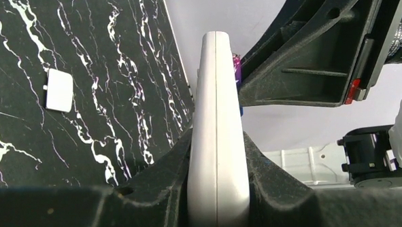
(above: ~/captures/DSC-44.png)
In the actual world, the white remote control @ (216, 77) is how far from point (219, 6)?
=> ~0.659 m
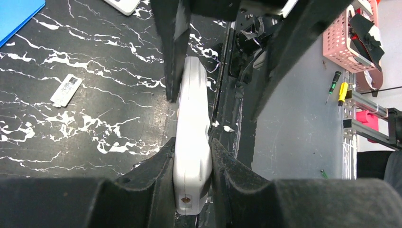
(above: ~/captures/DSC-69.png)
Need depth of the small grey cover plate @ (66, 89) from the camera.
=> ~0.340 m
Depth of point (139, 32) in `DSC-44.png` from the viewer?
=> ~0.567 m
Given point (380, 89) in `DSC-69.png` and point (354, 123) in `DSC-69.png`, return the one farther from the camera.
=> point (380, 89) in `DSC-69.png`
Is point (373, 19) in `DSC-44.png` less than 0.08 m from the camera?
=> nope
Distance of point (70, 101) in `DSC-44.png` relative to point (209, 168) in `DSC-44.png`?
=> ~0.345 m
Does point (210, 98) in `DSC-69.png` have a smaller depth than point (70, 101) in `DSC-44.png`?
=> nope
